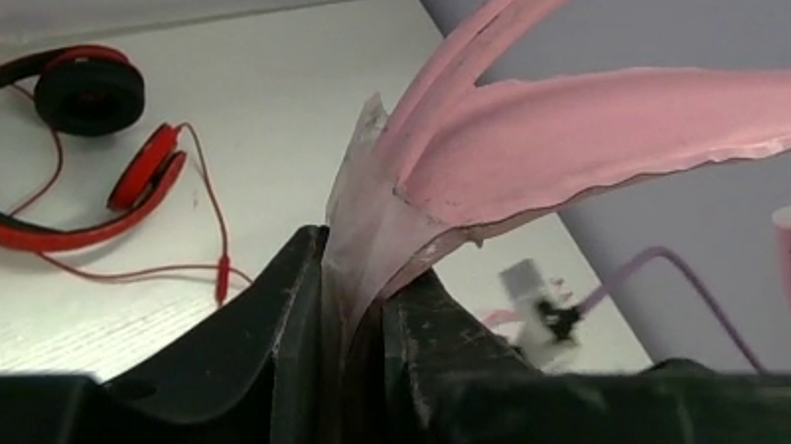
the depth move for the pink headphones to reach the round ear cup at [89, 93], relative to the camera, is farther
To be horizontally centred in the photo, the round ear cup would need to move right.
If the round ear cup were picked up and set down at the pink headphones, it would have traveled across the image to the right.
